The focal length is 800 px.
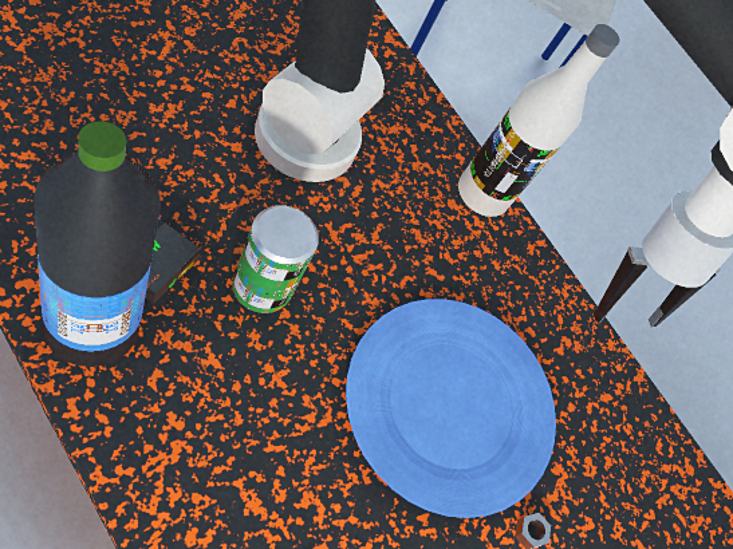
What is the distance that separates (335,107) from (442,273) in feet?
0.79

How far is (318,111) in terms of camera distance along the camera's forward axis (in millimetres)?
867

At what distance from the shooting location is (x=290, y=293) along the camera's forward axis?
2.796 ft

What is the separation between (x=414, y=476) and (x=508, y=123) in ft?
1.34

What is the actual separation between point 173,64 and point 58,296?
0.42m

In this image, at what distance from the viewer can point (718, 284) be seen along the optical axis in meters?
2.34

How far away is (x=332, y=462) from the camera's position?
2.697ft

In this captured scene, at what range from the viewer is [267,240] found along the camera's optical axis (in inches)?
30.55

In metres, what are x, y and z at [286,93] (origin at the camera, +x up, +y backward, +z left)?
(0.198, -0.878, 0.087)

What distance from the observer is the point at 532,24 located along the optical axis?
8.605ft

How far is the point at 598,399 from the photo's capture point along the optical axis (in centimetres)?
95.4

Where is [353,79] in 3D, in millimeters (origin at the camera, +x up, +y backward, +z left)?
(212, -871, 15)

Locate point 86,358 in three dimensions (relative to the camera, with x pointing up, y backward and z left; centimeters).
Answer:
(-7.8, -77.6, 26.2)

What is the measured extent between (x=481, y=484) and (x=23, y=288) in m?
0.50

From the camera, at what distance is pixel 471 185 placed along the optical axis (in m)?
1.01

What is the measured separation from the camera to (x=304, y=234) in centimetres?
79.1

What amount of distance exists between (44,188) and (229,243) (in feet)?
1.04
